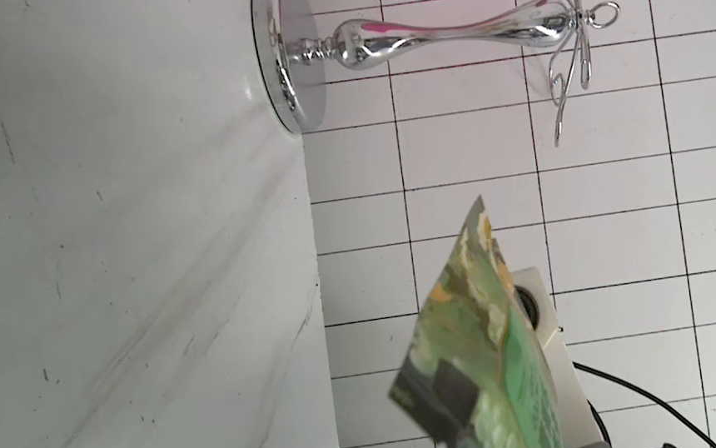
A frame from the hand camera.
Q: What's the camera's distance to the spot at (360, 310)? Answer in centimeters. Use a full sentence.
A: The spot at (360, 310) lies at roughly 68.6 cm from the camera.
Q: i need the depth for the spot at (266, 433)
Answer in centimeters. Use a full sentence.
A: Seen from the camera, the spot at (266, 433) lies at a depth of 45.1 cm.
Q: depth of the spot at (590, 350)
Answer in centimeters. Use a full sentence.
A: The distance from the camera to the spot at (590, 350) comes out to 62.7 cm.
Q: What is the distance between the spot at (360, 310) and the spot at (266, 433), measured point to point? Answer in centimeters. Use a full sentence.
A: The 3D distance between the spot at (360, 310) and the spot at (266, 433) comes to 25.1 cm.
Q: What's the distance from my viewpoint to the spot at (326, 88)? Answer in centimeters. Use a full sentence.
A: From the lens, the spot at (326, 88) is about 69.7 cm away.
